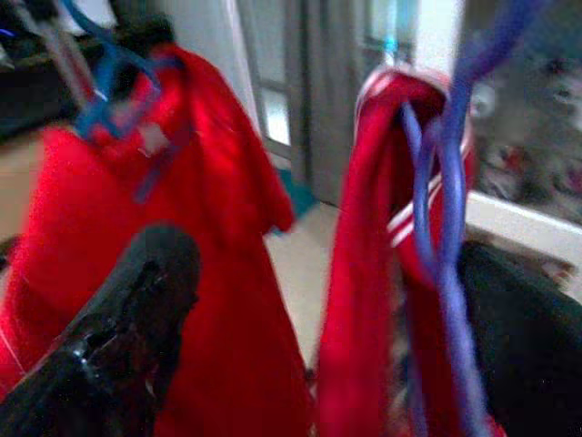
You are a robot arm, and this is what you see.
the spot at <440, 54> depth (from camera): 507 millimetres
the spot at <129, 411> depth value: 65 millimetres
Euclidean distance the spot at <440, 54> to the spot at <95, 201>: 488 millimetres
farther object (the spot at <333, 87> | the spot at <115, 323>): the spot at <333, 87>
